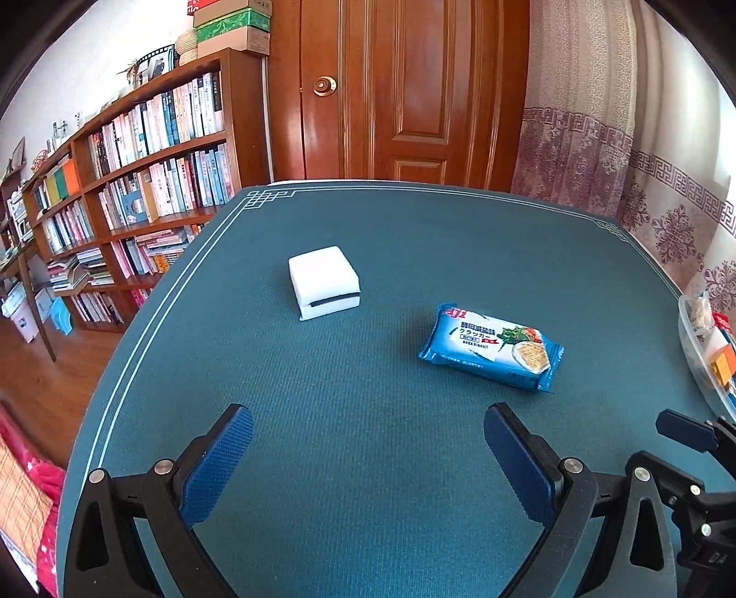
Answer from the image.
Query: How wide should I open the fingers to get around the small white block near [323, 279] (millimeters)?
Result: Just about 46 mm.
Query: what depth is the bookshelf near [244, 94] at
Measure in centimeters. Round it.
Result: Approximately 55 cm.
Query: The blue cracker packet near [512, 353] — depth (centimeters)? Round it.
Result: About 17 cm from the camera.
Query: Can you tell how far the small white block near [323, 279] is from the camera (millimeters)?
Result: Looks like 205 mm.
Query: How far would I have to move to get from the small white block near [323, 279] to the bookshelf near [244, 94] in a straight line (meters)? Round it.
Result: About 0.79 m apart.
